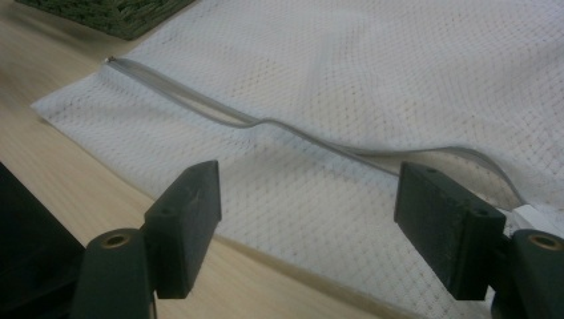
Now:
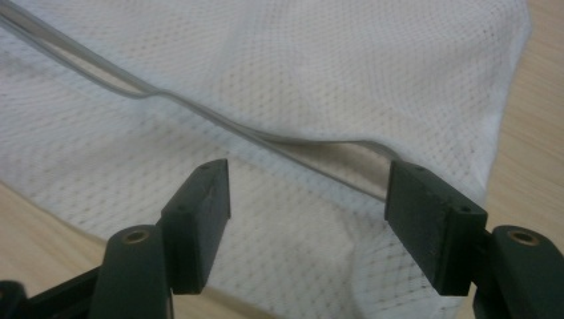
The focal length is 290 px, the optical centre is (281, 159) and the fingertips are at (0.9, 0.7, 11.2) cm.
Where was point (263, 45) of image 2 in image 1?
[341, 73]
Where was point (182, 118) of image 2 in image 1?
[286, 140]
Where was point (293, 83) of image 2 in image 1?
[374, 102]
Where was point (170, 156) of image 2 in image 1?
[276, 172]
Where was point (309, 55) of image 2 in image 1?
[384, 76]
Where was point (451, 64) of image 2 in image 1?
[535, 67]
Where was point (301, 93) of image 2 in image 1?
[383, 111]
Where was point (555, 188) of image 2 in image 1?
out of view
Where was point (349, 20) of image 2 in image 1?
[418, 41]
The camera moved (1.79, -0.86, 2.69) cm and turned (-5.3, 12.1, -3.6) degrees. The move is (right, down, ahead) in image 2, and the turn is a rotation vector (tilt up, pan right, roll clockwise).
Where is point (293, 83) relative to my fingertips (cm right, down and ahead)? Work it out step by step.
Match in image 1: (374, 102)
Lens distortion: small
Without the rotation = (374, 102) rotated by (5.3, -12.1, 3.6) degrees = (315, 81)
Parallax in x = 315 − 293 = 22 px
Pixels from centre = 315 − 281 = 34 px
Depth = (focal length × move right − pixels from centre × move ahead) ÷ parallax = (290 × 1.79 − 34 × 2.69) ÷ 22 = (519.1 − 91.46) ÷ 22 = 427.64 ÷ 22 = 19.4 cm
Right of the camera = (x − centre x) × depth ÷ focal length = (293 − 281) × 19.4 ÷ 290 = 0.8 cm
Down from the camera = (y − centre y) × depth ÷ focal length = (83 − 159) × 19.4 ÷ 290 = -5.1 cm
Offset = (right, down, depth) − fingertips = (0.8, -5.1, 19.4) − (0.9, 0.7, 11.2) = (-0.1, -5.8, 8.2) cm
Between the fingers? no
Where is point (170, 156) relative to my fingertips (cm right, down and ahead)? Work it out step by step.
Match in image 1: (276, 172)
Lens distortion: small
Without the rotation = (276, 172) rotated by (5.3, -12.1, 3.6) degrees = (214, 143)
Parallax in x = 214 − 170 = 44 px
Pixels from centre = 214 − 281 = -67 px
Depth = (focal length × move right − pixels from centre × move ahead) ÷ parallax = (290 × 1.79 − (-67) × 2.69) ÷ 44 = (519.1 − (-180.23)) ÷ 44 = 699.33 ÷ 44 = 15.9 cm
Right of the camera = (x − centre x) × depth ÷ focal length = (170 − 281) × 15.9 ÷ 290 = -6.1 cm
Down from the camera = (y − centre y) × depth ÷ focal length = (156 − 159) × 15.9 ÷ 290 = -0.2 cm
Offset = (right, down, depth) − fingertips = (-6.1, -0.2, 15.9) − (0.9, 0.7, 11.2) = (-7.0, -0.9, 4.7) cm
Between the fingers? no
